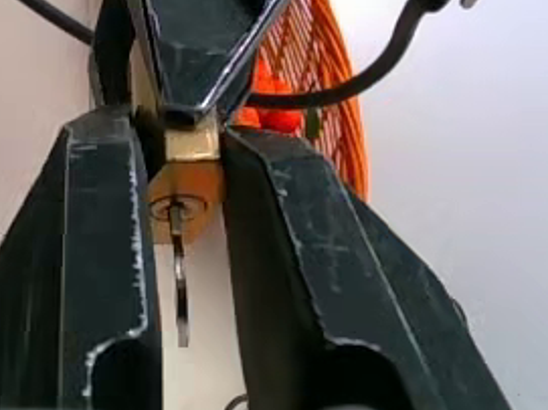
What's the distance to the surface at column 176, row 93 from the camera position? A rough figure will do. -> Its depth is about 10 cm.
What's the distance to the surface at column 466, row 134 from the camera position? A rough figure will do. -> Its depth is about 76 cm.
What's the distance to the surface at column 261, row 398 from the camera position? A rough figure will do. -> Its depth is about 8 cm.
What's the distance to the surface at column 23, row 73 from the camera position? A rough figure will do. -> Its depth is about 36 cm.
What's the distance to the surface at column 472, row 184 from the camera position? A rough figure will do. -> Its depth is about 74 cm.
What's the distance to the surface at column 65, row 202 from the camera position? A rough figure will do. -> Its depth is about 7 cm.
